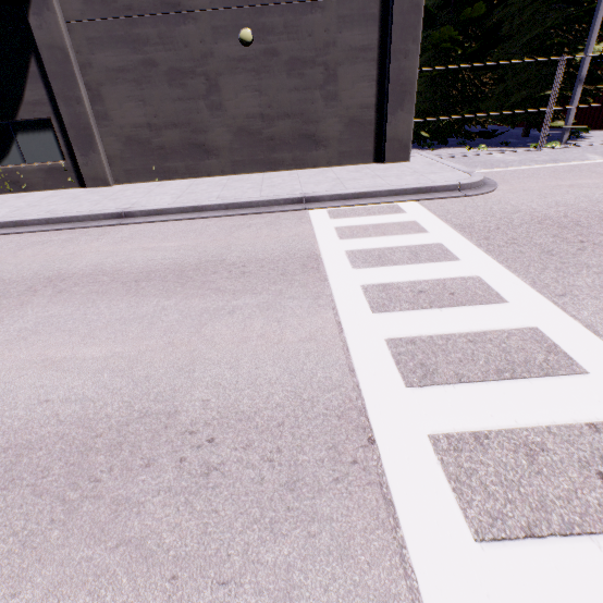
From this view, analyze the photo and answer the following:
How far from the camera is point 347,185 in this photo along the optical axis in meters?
10.2

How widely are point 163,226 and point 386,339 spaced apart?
679 cm

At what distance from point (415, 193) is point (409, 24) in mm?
5709

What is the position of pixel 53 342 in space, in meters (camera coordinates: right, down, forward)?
(-3.40, 0.55, 4.65)

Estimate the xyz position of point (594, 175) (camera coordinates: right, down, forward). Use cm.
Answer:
(855, -370, 1041)

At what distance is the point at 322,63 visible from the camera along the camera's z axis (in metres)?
11.1

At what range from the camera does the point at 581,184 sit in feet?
31.8

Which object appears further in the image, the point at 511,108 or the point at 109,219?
the point at 511,108

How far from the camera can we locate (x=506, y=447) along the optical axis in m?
3.05

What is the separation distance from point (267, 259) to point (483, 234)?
4346 mm

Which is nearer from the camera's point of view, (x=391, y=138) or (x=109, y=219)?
(x=109, y=219)

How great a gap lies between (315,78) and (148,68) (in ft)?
17.9

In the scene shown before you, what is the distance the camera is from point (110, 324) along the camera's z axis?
4951 millimetres

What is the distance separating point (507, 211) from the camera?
815 cm

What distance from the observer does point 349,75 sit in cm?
1137

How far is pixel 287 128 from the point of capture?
12.1m

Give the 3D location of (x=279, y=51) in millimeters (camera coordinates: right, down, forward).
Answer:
(-744, -8082, 10870)

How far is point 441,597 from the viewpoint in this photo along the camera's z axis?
222 cm

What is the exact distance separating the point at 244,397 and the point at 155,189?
10.1 meters

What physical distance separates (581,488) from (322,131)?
12118mm

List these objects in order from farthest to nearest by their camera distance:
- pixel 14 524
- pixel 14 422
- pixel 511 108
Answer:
pixel 511 108 > pixel 14 422 > pixel 14 524

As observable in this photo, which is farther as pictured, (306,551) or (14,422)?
(14,422)

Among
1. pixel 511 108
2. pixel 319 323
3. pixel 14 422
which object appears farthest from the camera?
pixel 511 108
